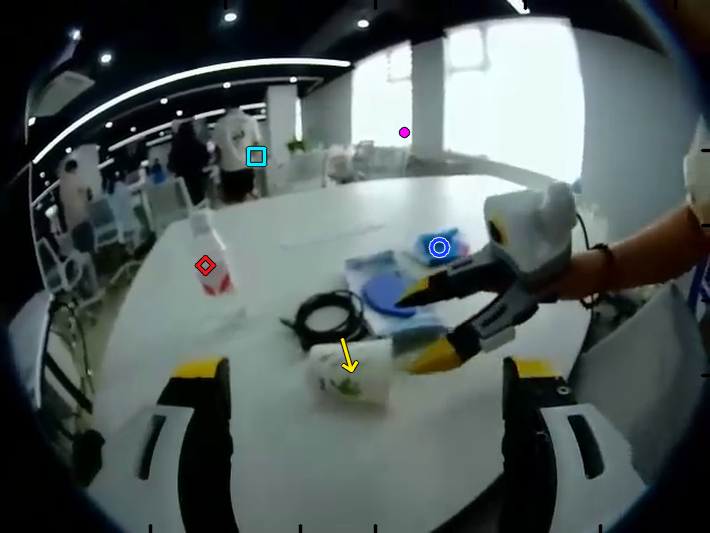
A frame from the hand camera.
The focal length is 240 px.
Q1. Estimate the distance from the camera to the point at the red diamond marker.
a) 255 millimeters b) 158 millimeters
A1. a) 255 millimeters

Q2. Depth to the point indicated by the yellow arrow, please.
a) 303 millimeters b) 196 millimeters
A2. b) 196 millimeters

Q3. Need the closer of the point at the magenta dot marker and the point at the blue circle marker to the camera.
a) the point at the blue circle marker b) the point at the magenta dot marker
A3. a) the point at the blue circle marker

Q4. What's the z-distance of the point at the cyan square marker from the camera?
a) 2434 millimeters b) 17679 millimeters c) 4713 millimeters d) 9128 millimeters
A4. a) 2434 millimeters

